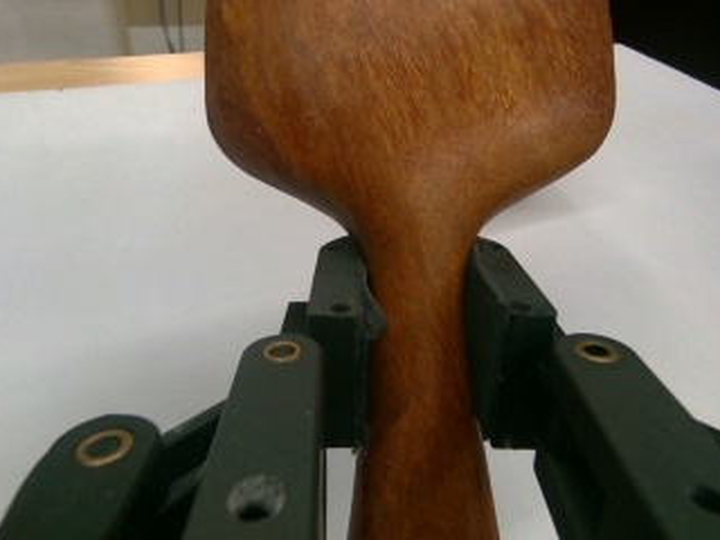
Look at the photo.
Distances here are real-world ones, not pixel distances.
Q1. Tell me the distance between the point at (41, 232) and the point at (12, 394). Answer in a sentence.
A1. I'd say 91mm.

Q2. So how much further back is the point at (12, 394) than the point at (588, 489), then? Tell me briefly.
A2. by 109mm

Q3. Of the two, the point at (41, 232) and the point at (133, 347), which is closest to the camera? Tell me briefly.
A3. Should be the point at (133, 347).

Q4. Checking: how far is the point at (163, 237) from my camera right now? Tell me briefly.
A4. 242mm.

Q5. Would you say the point at (696, 25) is behind the point at (372, 482), depth-wise, from the camera's view? Write 1 for yes and 0 for no.
A5. 1

Q6. Distance from the point at (696, 25) to the point at (133, 347)? Tell me briefly.
A6. approx 880mm

Q7. Quick check: how far is the point at (372, 482) from the point at (163, 237)? Answer in a sentence.
A7. That's roughly 197mm.

